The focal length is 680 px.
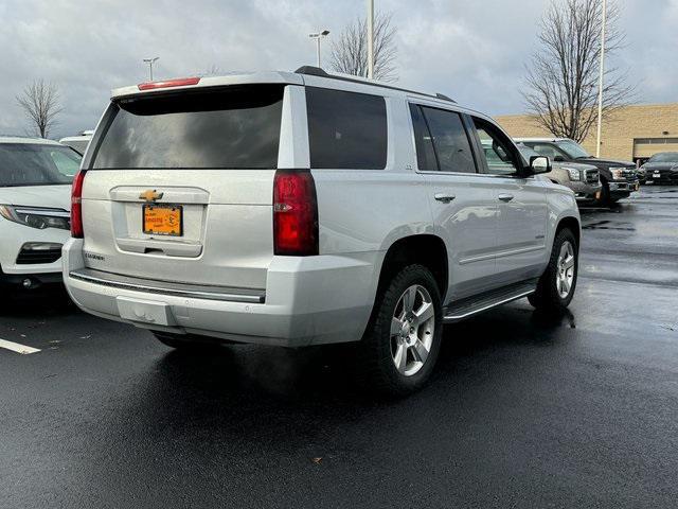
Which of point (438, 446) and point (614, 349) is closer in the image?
point (438, 446)

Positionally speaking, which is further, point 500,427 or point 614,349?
point 614,349

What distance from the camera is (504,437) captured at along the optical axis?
362 centimetres

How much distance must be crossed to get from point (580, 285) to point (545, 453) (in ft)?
16.4

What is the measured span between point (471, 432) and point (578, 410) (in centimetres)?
75

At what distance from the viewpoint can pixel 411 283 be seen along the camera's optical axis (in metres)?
4.21

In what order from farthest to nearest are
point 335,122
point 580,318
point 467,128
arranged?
point 580,318 > point 467,128 > point 335,122

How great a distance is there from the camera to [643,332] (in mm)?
5816

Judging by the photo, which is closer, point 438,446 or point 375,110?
point 438,446

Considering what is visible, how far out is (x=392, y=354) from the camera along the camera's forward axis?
167 inches

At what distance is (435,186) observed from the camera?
448 centimetres

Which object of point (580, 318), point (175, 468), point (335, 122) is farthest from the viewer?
point (580, 318)

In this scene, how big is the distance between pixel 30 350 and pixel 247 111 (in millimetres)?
2928

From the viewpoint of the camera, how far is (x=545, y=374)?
466 cm

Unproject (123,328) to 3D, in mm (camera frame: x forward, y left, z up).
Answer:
(5965, 1902, -650)

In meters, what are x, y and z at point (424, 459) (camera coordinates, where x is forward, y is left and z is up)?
(3.35, -0.42, -1.02)

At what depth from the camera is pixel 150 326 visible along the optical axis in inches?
153

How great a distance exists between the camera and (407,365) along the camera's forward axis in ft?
14.4

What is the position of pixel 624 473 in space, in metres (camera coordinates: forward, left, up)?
(3.20, -1.35, -1.04)

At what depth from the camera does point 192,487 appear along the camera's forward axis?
309cm

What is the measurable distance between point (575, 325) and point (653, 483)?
3099mm

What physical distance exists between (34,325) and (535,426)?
459 centimetres

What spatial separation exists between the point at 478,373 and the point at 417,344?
584 mm
